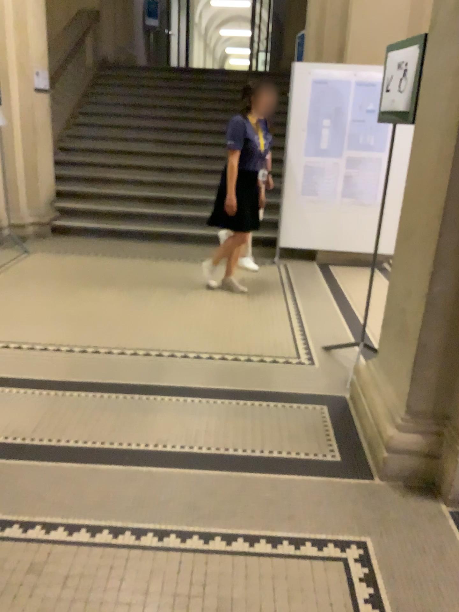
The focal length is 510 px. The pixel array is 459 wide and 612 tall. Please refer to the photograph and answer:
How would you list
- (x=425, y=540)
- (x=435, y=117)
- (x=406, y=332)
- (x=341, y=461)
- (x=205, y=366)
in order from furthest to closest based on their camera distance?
(x=205, y=366) → (x=341, y=461) → (x=406, y=332) → (x=435, y=117) → (x=425, y=540)

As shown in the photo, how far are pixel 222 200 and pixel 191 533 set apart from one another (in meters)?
2.90

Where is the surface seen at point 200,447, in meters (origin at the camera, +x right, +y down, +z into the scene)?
(-0.13, 0.68, 2.35)

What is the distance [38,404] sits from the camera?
104 inches

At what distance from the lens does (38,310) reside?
3.88 metres

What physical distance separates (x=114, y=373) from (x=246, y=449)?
1009mm

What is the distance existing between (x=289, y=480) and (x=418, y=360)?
73cm

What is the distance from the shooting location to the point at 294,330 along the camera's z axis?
147 inches

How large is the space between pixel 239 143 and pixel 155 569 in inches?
129

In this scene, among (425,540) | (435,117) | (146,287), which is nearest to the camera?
(425,540)

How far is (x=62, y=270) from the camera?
15.9 feet

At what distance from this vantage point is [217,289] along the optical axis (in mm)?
4500

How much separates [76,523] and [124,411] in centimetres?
78

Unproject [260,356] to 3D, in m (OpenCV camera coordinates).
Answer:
(0.20, 0.36, 3.29)

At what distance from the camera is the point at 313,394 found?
284cm

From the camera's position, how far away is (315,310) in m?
4.12

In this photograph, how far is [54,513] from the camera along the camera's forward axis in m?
1.91

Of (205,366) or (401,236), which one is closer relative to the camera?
(401,236)

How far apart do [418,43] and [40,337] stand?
279 centimetres

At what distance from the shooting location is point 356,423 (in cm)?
255

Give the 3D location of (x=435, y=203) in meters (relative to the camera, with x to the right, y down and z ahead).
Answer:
(0.80, -0.37, 2.00)

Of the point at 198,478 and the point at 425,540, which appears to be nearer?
the point at 425,540

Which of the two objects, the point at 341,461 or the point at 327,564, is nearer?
the point at 327,564
